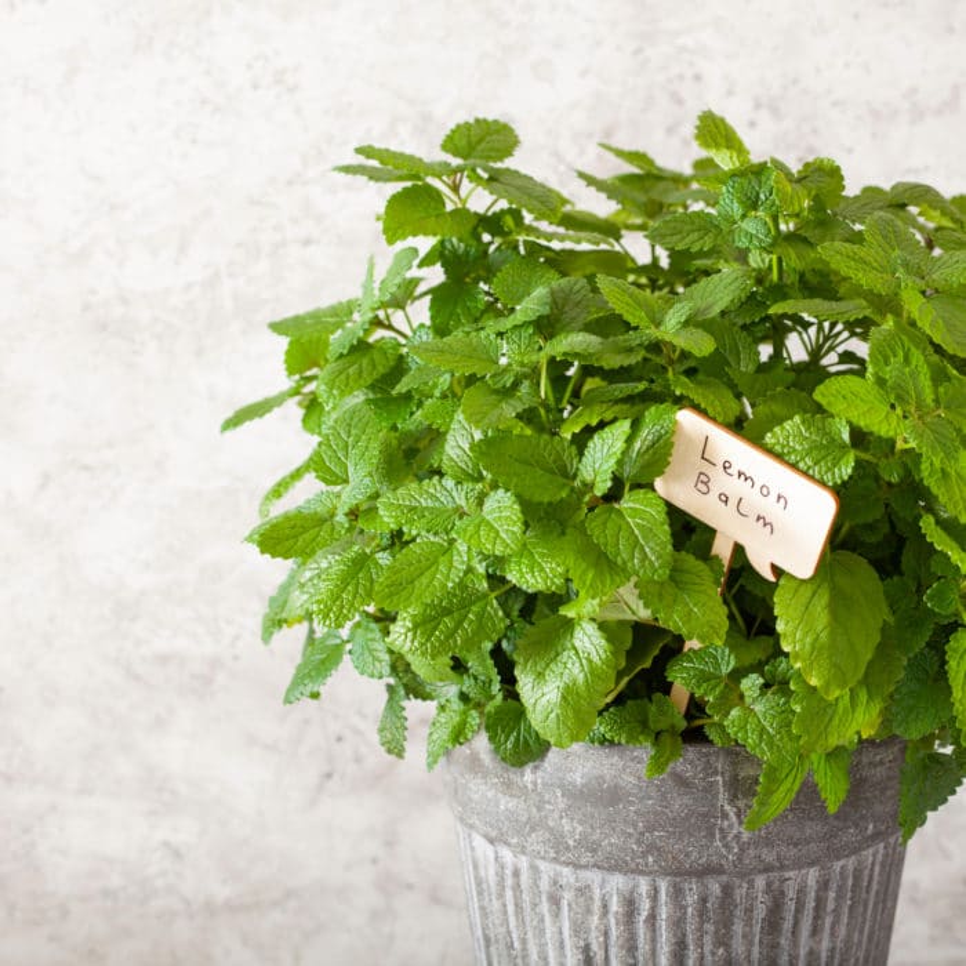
[request] If I'm looking through this camera, how far away is the wooden plant label in meters? Tell me briefly.
[reply] The distance between the lens and the wooden plant label is 0.809 m.
[request] If I'm looking through this camera, how far away is the galvanized metal bucket in meters? Tell me briefly.
[reply] The distance between the lens and the galvanized metal bucket is 0.872 m.
[request] If I'm looking through this camera, how far away is the green leaf at (831, 621) in meters? Tell me briefly.
[reply] The distance between the lens and the green leaf at (831, 621) is 0.794 m.
[request] If I'm looking through this camera, how far away is the spot at pixel (355, 490) in meters? Tell me briefly.
[reply] The distance between the lens and the spot at pixel (355, 490) is 0.870 m.
[request] If I'm looking through this camera, how far away is the spot at pixel (496, 683) in meters? Tell me briefly.
[reply] The distance between the lens and the spot at pixel (496, 683) is 0.879 m.
[request] If I'm looking through this camera, how far away is the spot at pixel (531, 798) in meters? Tell me briefly.
[reply] The distance between the lens and the spot at pixel (531, 798) is 0.887 m.
